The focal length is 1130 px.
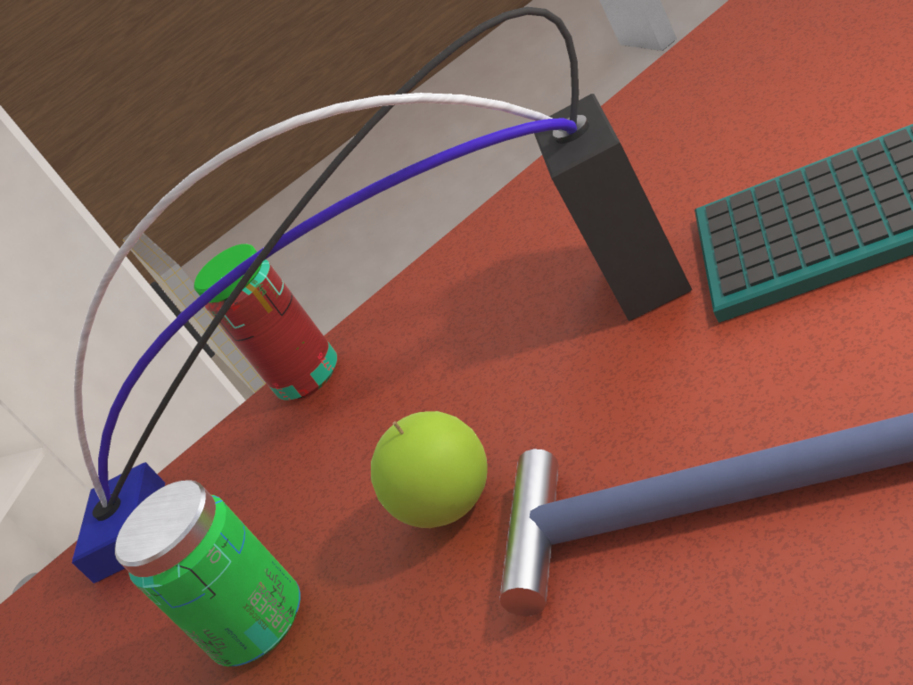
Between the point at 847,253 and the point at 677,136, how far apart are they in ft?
0.923

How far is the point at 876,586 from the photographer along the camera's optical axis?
1.849ft

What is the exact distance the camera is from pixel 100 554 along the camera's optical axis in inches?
35.19

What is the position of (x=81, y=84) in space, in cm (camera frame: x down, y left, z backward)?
(-79.9, 116.1, -350.3)

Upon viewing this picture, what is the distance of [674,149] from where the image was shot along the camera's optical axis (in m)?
0.971

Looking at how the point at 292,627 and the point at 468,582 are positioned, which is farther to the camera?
the point at 292,627

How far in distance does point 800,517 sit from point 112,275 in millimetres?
456

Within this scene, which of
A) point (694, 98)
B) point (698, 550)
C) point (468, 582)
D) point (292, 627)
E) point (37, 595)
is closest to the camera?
point (698, 550)

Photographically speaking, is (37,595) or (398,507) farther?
(37,595)

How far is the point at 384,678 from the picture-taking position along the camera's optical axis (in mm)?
681

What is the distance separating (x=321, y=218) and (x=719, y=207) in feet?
0.982

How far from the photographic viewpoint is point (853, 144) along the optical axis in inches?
33.40

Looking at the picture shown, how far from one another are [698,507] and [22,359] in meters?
1.353

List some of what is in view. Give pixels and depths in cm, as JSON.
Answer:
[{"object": "hammer", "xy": [674, 496], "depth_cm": 64.5}]

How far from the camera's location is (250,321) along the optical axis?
0.913 meters

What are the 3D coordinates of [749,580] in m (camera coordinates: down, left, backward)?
(0.127, -0.156, -0.604)

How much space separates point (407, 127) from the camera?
12.366ft

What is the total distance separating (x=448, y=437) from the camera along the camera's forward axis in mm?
722
